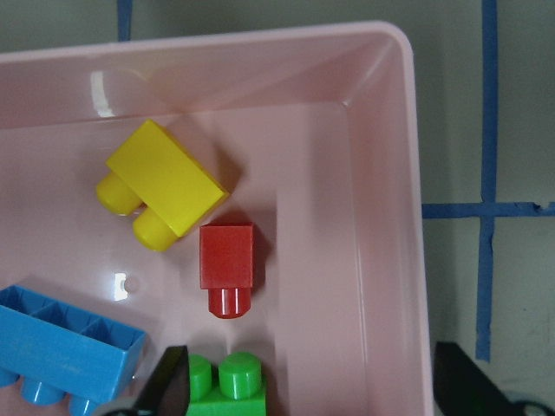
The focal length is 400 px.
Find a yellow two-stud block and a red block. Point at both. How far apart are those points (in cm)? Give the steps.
Yellow two-stud block: pixel (154, 172), depth ≈ 23.8 cm
Red block: pixel (226, 243), depth ≈ 23.6 cm
Gap across the image ≈ 6.0 cm
Depth gap = 23.8 - 23.6 = 0.2 cm
Distance = sqrt(gap across the image^2 + depth gap^2) = sqrt(6.0^2 + 0.2^2) = 6.0 cm
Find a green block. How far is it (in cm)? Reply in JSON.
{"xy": [231, 392], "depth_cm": 24.5}
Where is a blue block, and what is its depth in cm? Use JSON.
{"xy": [66, 348], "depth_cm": 23.9}
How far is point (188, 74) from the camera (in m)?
0.198
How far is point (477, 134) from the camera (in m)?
0.267
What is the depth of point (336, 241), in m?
0.268
